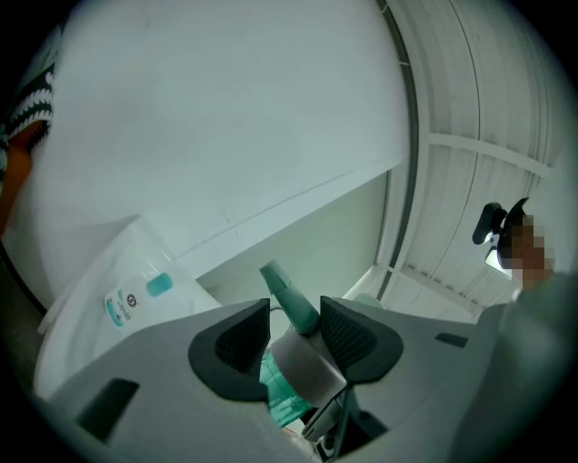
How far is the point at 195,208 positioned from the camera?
32.9cm

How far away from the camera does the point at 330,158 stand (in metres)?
0.513

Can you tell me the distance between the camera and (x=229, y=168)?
1.118ft

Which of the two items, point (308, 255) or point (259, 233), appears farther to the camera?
point (308, 255)

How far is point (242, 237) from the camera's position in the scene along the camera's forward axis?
1.419 ft

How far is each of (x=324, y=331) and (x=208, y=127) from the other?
44.8 cm

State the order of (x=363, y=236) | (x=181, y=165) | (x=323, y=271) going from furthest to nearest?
(x=363, y=236) > (x=323, y=271) > (x=181, y=165)

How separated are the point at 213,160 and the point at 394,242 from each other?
2093mm

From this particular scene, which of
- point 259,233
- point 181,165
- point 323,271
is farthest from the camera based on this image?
point 323,271

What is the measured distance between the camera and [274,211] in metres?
0.463

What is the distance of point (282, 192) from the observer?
45.6cm

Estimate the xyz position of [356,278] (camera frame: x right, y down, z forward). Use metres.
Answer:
(0.937, 0.660, 1.730)

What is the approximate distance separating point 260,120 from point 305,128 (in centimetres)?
16.6

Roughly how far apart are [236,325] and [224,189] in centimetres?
36.8

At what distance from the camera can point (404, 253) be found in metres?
1.571

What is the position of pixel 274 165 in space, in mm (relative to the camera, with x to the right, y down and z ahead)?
(-45, -210, 406)

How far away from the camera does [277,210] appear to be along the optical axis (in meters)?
0.469

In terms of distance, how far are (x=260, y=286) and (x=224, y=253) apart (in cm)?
45.1

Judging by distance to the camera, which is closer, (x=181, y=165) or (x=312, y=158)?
(x=181, y=165)

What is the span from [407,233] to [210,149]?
6.782 feet

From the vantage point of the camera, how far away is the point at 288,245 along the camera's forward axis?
30.71 inches

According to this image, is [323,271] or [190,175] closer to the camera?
[190,175]

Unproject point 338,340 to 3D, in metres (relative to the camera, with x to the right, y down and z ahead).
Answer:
(0.032, 0.071, 0.072)
